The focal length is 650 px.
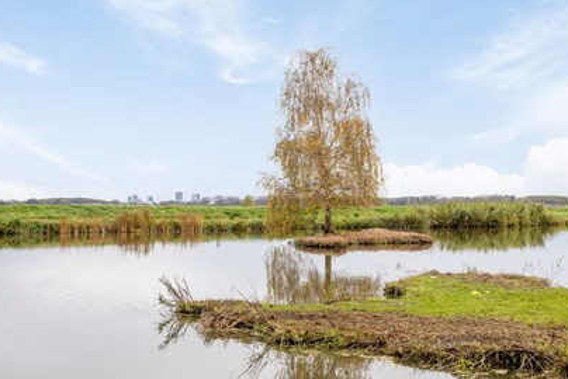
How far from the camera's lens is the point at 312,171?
33.4 metres

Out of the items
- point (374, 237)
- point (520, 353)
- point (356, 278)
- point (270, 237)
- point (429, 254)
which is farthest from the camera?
point (270, 237)

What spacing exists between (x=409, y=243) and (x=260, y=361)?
79.0ft

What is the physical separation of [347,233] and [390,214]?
1390cm

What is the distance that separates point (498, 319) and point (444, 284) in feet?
13.8

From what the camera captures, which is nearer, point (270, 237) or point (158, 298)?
point (158, 298)

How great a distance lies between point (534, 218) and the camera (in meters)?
47.7

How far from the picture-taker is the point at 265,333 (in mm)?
10074

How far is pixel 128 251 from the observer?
26.6m

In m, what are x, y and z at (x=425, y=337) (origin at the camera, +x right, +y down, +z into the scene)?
(1.90, 2.00, 8.69)

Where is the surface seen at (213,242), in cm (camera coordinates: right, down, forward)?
(-367, 274, 3395)

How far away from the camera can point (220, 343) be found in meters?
9.87

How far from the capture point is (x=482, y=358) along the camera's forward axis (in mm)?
7793

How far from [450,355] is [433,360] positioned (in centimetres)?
24

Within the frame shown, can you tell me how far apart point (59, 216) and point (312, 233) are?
58.5 ft

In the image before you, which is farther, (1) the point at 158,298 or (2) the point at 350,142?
(2) the point at 350,142

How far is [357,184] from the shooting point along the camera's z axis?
33.3 metres

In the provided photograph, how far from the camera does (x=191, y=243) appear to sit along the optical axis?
3271 cm

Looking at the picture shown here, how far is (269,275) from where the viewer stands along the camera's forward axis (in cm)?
1795

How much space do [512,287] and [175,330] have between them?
24.1 ft

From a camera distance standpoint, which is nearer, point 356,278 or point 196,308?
point 196,308

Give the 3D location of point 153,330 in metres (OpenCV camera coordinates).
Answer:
(-2.13, 2.32, 10.77)

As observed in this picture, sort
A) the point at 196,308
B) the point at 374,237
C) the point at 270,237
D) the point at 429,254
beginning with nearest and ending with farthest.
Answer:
the point at 196,308
the point at 429,254
the point at 374,237
the point at 270,237
